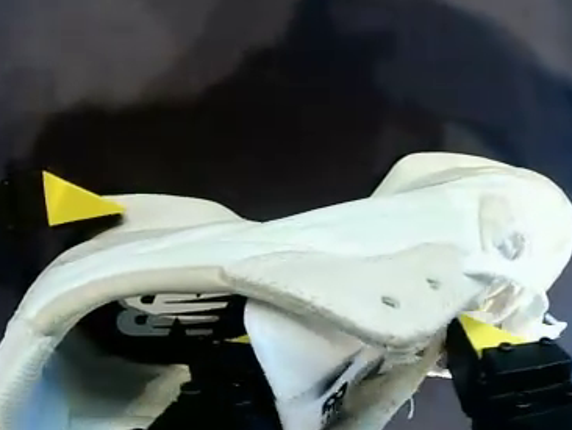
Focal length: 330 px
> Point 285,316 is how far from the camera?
Close to 3.0 inches.
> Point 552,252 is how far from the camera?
Close to 4.7 inches.
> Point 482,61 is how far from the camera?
Close to 6.7 inches.
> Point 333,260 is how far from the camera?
Close to 3.3 inches.
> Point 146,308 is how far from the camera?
Close to 4.9 inches.
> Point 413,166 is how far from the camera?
Close to 6.5 inches.
